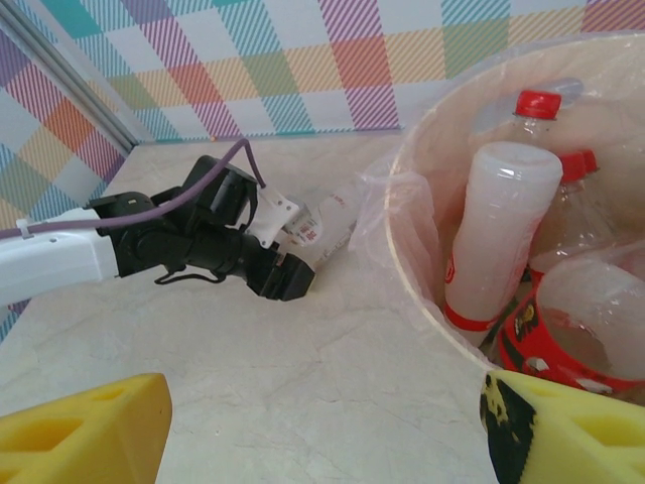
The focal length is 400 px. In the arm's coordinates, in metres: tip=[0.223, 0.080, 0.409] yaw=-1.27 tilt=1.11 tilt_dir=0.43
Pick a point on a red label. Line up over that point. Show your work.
Red label: at (529, 352)
Going straight down, the gripper lands: below the image
Gap right in the image ≈ 0.081 m
Gap up in the image ≈ 0.055 m
Image right, in the arm's axes = (cos(yaw), sin(yaw)) = (cos(-1.27), sin(-1.27)) = (0.296, -0.955)
Image up, in the arm's axes = (-sin(yaw), cos(yaw)) = (0.955, 0.296)
Move = gap right * image right + gap up * image up = 0.081 * (0.296, -0.955) + 0.055 * (0.955, 0.296) = (0.077, -0.061) m
Target = tip + move = (0.223, 0.080) + (0.077, -0.061) = (0.300, 0.019) m
Length of the move = sqrt(0.077^2 + (-0.061)^2) = 0.098 m
Already lined up (within 0.02 m)? 0.098 >= 0.02, so no
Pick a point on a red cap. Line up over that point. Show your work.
Red cap: at (540, 105)
Going straight down, the gripper lands: below the image
Gap right in the image ≈ 0.138 m
Gap up in the image ≈ 0.229 m
Image right, in the arm's axes = (cos(yaw), sin(yaw)) = (cos(-1.27), sin(-1.27)) = (0.296, -0.955)
Image up, in the arm's axes = (-sin(yaw), cos(yaw)) = (0.955, 0.296)
Move = gap right * image right + gap up * image up = 0.138 * (0.296, -0.955) + 0.229 * (0.955, 0.296) = (0.260, -0.064) m
Target = tip + move = (0.223, 0.080) + (0.260, -0.064) = (0.483, 0.016) m
Length of the move = sqrt(0.260^2 + (-0.064)^2) = 0.268 m
Already lined up (within 0.02 m)? 0.268 >= 0.02, so no
